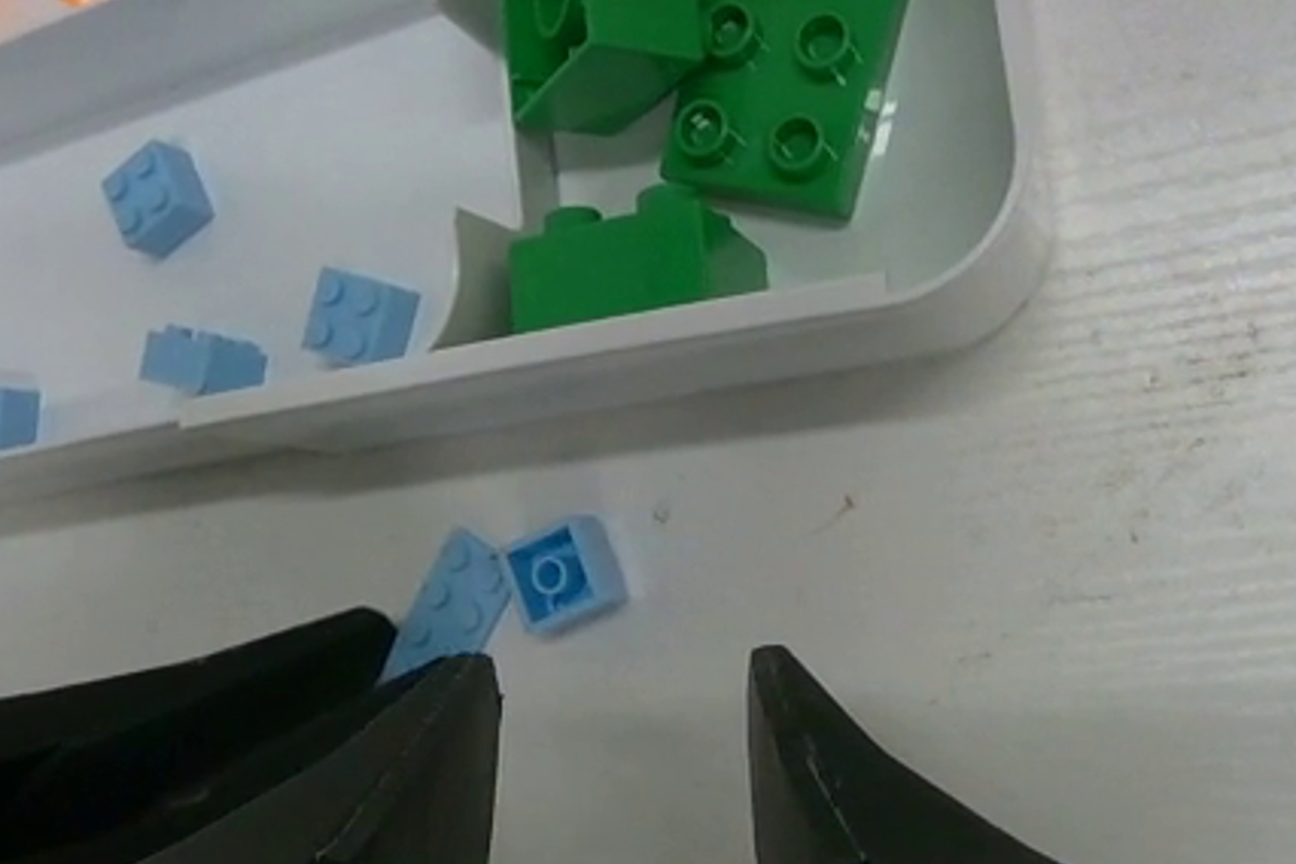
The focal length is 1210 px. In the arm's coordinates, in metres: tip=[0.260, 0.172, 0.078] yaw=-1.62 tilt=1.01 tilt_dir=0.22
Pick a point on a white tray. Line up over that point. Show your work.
White tray: pixel (324, 62)
Spot straight below the gripper: (765, 661)
Gap right in the picture ≈ -0.084 m
Gap up in the picture ≈ 0.115 m
Picture right, in the arm's axes = (cos(yaw), sin(yaw)) = (cos(-1.62), sin(-1.62)) = (-0.049, -0.999)
Picture up, in the arm's axes = (-sin(yaw), cos(yaw)) = (0.999, -0.049)
Move = gap right * picture right + gap up * picture up = -0.084 * (-0.049, -0.999) + 0.115 * (0.999, -0.049) = (0.119, 0.078) m
Target = tip + move = (0.260, 0.172) + (0.119, 0.078) = (0.379, 0.250) m
Length of the move = sqrt(0.119^2 + 0.078^2) = 0.142 m
Lined up already (within 0.02 m)? 0.142 >= 0.02, so no
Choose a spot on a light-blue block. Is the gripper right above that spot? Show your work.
Light-blue block: pixel (153, 193)
Spot straight below the gripper: (765, 661)
Gap right in the picture ≈ -0.117 m
Gap up in the picture ≈ 0.091 m
Picture right, in the arm's axes = (cos(yaw), sin(yaw)) = (cos(-1.62), sin(-1.62)) = (-0.049, -0.999)
Picture up, in the arm's axes = (-sin(yaw), cos(yaw)) = (0.999, -0.049)
Move = gap right * picture right + gap up * picture up = -0.117 * (-0.049, -0.999) + 0.091 * (0.999, -0.049) = (0.097, 0.112) m
Target = tip + move = (0.260, 0.172) + (0.097, 0.112) = (0.357, 0.284) m
Length of the move = sqrt(0.097^2 + 0.112^2) = 0.148 m
Lined up (within 0.02 m)? 0.148 >= 0.02, so no
